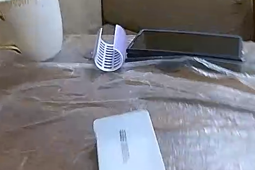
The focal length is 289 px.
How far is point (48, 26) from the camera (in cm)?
40.9
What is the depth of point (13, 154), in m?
0.30
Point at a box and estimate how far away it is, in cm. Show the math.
Location: (129, 154)
Edge pixels: (97, 163), (159, 150)
Span in the image = sqrt((159 - 97)^2 + (163 - 150)^2) = 63 px
Actual span ≈ 5.4 cm
Distance from the camera = focal length * actual span / span in the image = 289 * 5.4 / 63 = 24.8 cm
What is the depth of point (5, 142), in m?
0.31
